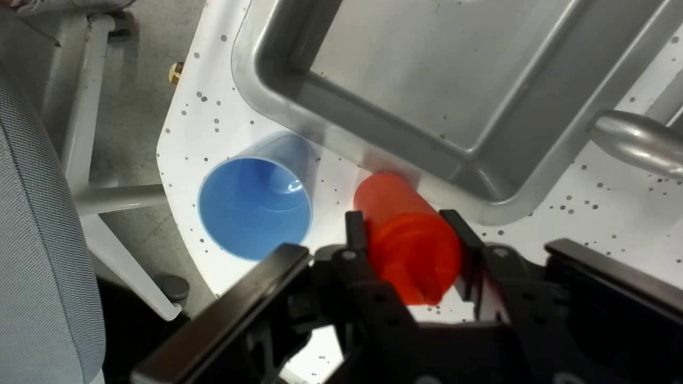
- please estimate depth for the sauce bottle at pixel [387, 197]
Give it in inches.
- 6.3 inches
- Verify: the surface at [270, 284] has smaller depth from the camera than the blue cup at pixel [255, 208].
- yes
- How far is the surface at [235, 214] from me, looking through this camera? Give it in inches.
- 7.2 inches
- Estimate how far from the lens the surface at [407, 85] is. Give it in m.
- 0.240 metres
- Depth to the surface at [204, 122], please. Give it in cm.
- 21.1 centimetres
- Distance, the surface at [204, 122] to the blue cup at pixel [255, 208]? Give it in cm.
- 5.8 centimetres
